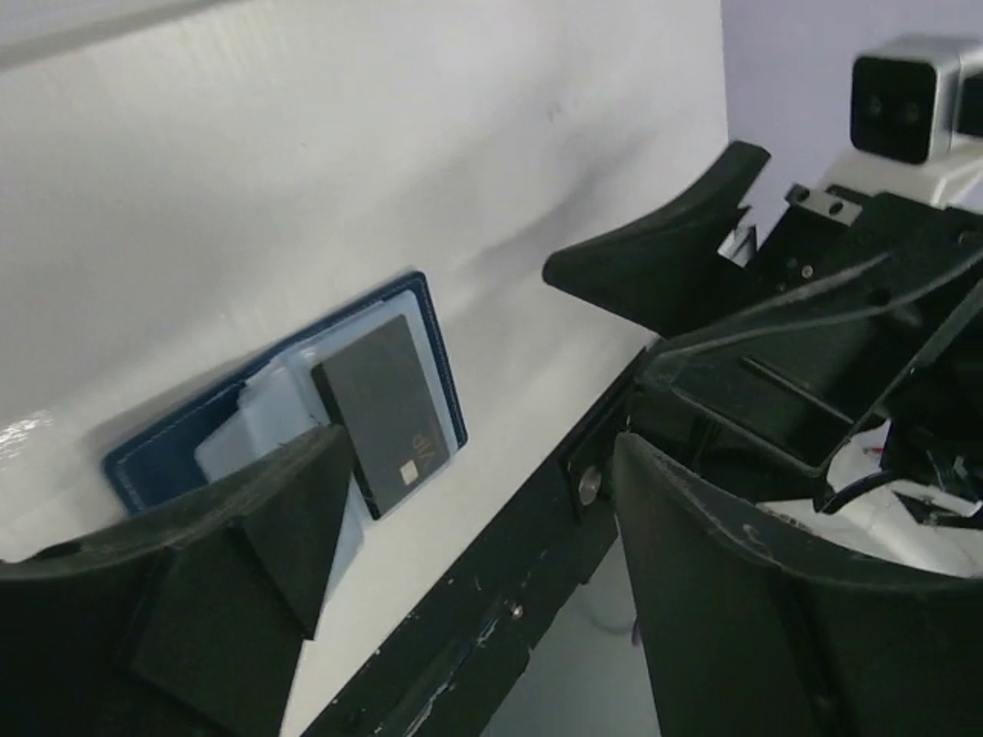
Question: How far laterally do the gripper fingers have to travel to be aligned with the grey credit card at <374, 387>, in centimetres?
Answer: 5.3 centimetres left

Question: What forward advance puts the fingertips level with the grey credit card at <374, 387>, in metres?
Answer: 0.084 metres

